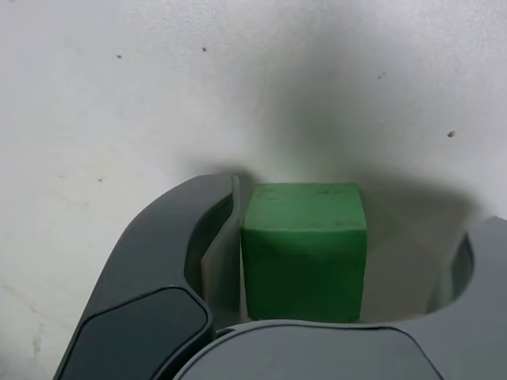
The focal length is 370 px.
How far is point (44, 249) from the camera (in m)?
0.190
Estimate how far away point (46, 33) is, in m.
0.136
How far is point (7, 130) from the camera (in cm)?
16.0
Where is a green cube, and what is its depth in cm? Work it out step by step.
Position in the image: (303, 250)
Opposite edges: (242, 253), (366, 253)
Span in the image = 366 − 242 = 124 px
Physical span ≈ 3.8 cm
Depth = focal length × physical span ÷ span in the image = 370 × 3.8 ÷ 124 = 11.3 cm
